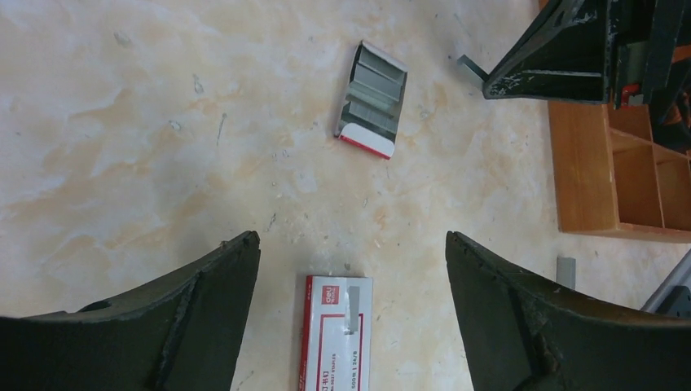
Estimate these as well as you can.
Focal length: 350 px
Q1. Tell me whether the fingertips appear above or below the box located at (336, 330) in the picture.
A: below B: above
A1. B

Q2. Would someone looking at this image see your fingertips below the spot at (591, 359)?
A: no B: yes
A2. A

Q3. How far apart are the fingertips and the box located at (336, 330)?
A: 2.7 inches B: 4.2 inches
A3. A

